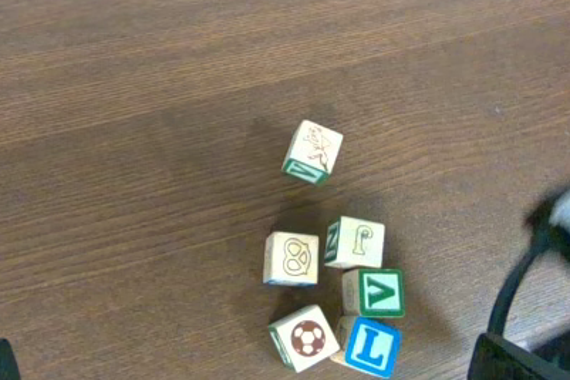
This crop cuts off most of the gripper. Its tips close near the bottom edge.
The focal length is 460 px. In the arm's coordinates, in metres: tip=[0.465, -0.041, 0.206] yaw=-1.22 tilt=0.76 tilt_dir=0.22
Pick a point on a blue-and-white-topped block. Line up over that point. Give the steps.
Blue-and-white-topped block: pixel (367, 339)
Going straight down, the gripper lands at: (206, 345)
Error right in the image ≈ 0.098 m
Error up in the image ≈ 0.005 m
Image right, in the arm's axes = (cos(yaw), sin(yaw)) = (cos(-1.22), sin(-1.22)) = (0.344, -0.939)
Image up, in the arm's axes = (-sin(yaw), cos(yaw)) = (0.939, 0.344)
Move = error right * image right + error up * image up = 0.098 * (0.344, -0.939) + 0.005 * (0.939, 0.344) = (0.038, -0.090) m
Target = tip + move = (0.465, -0.041) + (0.038, -0.090) = (0.503, -0.131) m
Length of the move = sqrt(0.038^2 + (-0.090)^2) = 0.098 m
Lined up already (within 0.02 m)? 0.098 >= 0.02, so no
